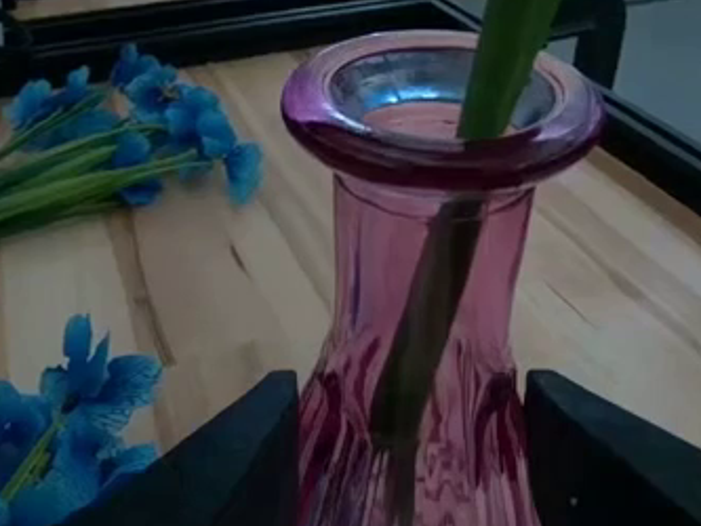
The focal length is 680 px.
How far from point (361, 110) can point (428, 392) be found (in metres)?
0.037

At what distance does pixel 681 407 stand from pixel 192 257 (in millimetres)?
192

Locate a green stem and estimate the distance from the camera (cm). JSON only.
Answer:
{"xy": [506, 28], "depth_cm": 7.2}

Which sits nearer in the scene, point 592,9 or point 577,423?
point 577,423

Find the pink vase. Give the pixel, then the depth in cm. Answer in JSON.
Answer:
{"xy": [436, 322], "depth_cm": 8.5}

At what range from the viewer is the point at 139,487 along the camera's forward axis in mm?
66

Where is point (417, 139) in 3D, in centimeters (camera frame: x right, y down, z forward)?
(0.7, -1.3, 7.3)

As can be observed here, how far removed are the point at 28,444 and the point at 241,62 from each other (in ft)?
1.083

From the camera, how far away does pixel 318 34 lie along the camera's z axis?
46.7 cm

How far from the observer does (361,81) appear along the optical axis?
0.084 meters

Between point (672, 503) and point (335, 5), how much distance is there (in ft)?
1.620

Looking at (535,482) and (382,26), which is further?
(382,26)

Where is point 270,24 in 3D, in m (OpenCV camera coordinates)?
(-0.052, -0.156, 0.451)

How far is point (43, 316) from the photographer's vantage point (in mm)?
257

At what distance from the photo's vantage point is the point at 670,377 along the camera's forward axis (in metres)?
0.234

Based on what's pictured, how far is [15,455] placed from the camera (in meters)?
0.163

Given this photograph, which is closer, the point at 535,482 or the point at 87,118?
the point at 535,482

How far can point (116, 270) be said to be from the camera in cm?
27.9

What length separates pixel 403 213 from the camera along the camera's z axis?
3.04 inches
